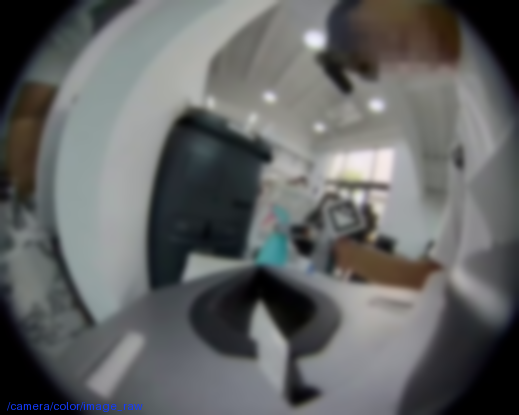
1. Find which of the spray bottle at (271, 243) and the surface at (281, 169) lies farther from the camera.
Farther: the surface at (281, 169)
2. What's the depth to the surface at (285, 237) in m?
I'd say 0.30 meters.
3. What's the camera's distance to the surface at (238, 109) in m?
Close to 4.66 meters.
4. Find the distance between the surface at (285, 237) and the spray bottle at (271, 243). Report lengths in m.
0.04 meters or so.
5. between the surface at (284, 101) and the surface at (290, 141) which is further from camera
The surface at (290, 141) is further.
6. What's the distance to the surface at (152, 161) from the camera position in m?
0.29 meters, roughly.
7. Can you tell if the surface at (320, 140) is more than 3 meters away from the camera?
yes
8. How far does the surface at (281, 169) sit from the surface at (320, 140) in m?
I get 2.80 meters.
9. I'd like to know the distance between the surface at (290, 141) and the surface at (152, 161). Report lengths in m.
~6.69 meters
